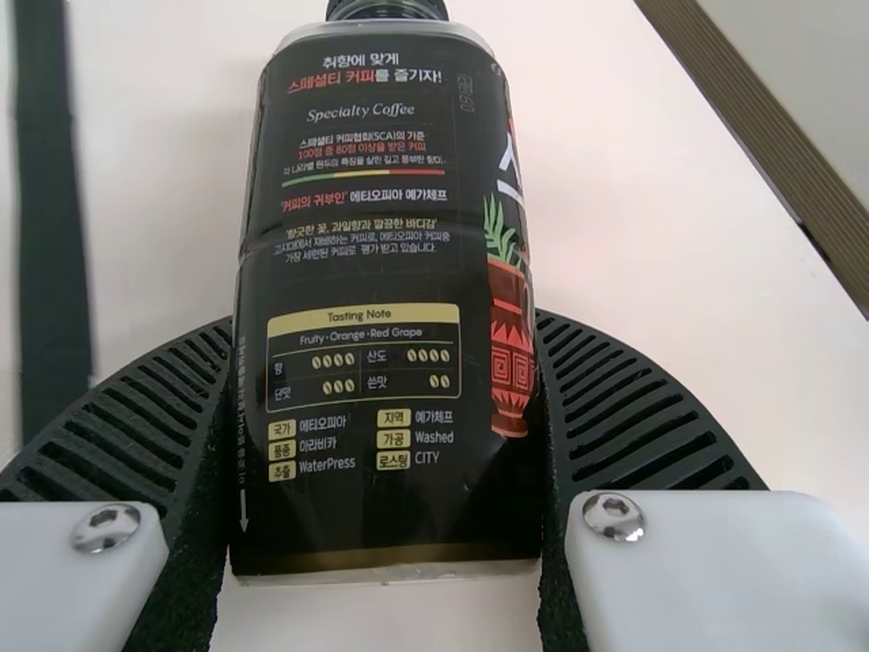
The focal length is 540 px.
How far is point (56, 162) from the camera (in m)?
0.179
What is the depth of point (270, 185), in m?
0.097
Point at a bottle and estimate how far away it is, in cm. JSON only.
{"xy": [387, 461], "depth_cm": 8.2}
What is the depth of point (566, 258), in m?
0.212
